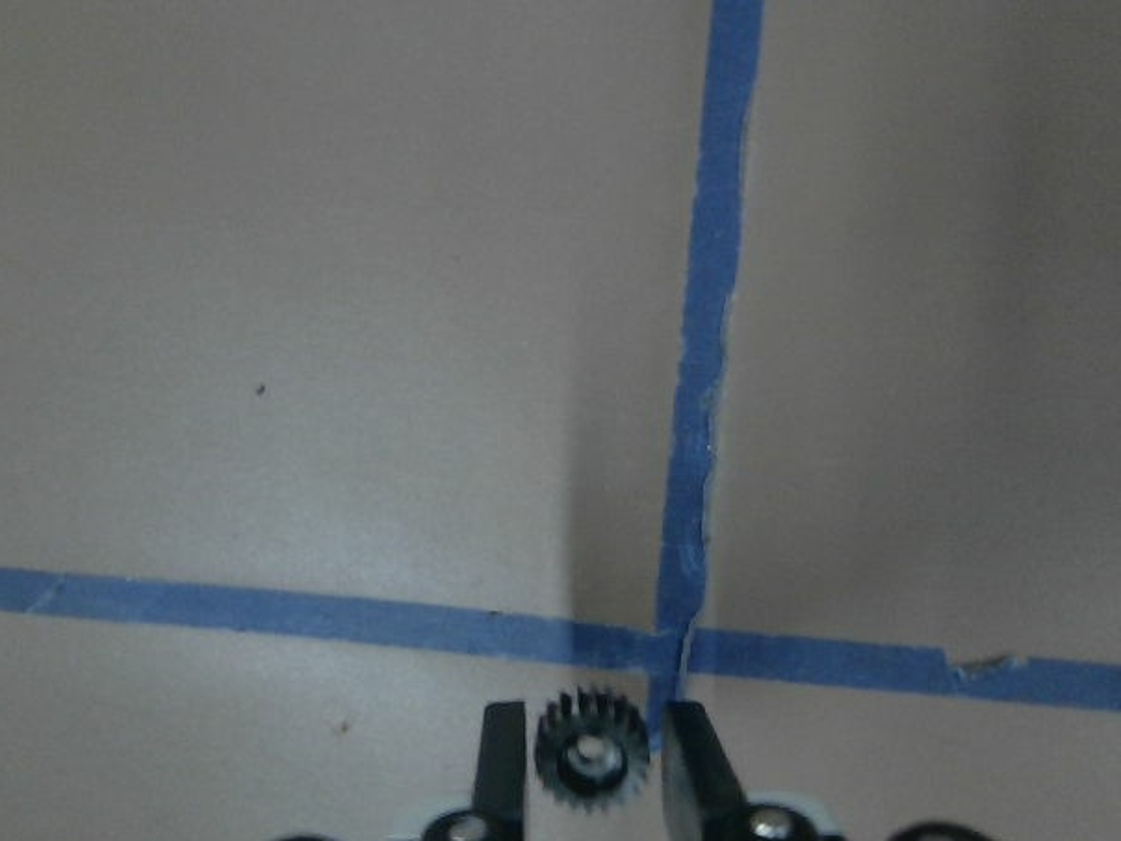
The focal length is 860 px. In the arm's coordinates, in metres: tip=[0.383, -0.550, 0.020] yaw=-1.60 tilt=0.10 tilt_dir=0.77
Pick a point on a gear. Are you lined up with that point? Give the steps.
Gear: at (591, 737)
Going straight down, the gripper lands at: (594, 745)
Gap right in the image: about -0.001 m
Gap up in the image: about 0.001 m
Image right, in the arm's axes = (cos(yaw), sin(yaw)) = (cos(-1.60), sin(-1.60)) = (-0.029, -1.000)
Image up, in the arm's axes = (-sin(yaw), cos(yaw)) = (1.000, -0.029)
Move = gap right * image right + gap up * image up = -0.001 * (-0.029, -1.000) + 0.001 * (1.000, -0.029) = (0.001, 0.001) m
Target = tip + move = (0.383, -0.550) + (0.001, 0.001) = (0.384, -0.549) m
Distance to move = sqrt(0.001^2 + 0.001^2) = 0.001 m
Lined up (within 0.02 m)? 0.001 < 0.02, so yes
